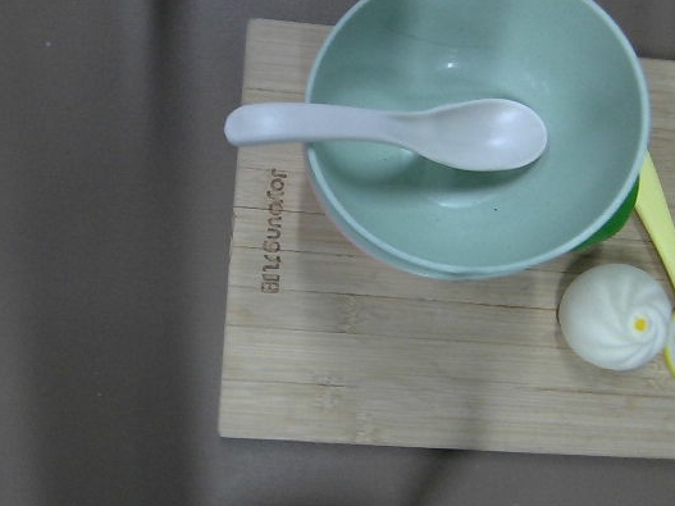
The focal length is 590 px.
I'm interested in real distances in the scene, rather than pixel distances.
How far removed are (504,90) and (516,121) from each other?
0.059 ft

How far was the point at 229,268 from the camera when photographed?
334 millimetres

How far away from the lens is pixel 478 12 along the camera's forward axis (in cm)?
26.6

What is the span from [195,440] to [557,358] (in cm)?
21.9

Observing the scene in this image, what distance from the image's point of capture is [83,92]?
0.333 metres

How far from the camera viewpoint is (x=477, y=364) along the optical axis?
35.3cm

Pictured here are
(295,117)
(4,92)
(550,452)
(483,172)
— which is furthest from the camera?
(550,452)

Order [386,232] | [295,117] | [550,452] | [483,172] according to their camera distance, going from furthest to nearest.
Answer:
[550,452], [483,172], [386,232], [295,117]

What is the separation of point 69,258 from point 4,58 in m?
0.120

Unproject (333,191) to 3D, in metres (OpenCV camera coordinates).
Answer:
(-0.002, -0.025, 0.242)

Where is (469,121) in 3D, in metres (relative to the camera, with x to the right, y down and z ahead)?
(0.061, -0.061, 0.276)

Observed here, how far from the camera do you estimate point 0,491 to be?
0.340 m

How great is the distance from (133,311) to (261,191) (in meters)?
0.103

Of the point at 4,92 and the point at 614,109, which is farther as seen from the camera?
the point at 4,92

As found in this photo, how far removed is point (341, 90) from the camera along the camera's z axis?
0.260m

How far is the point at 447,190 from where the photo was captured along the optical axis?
287 mm

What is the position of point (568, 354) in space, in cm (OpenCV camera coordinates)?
(13.6, 6.0, 35.9)

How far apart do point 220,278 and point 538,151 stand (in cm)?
18.6

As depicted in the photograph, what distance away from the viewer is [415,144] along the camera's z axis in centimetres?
26.2

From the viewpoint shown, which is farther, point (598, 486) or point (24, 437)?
point (598, 486)

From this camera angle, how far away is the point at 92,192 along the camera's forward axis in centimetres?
33.6

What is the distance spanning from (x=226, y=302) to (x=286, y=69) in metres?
0.138

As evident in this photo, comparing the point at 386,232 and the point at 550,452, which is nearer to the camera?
the point at 386,232
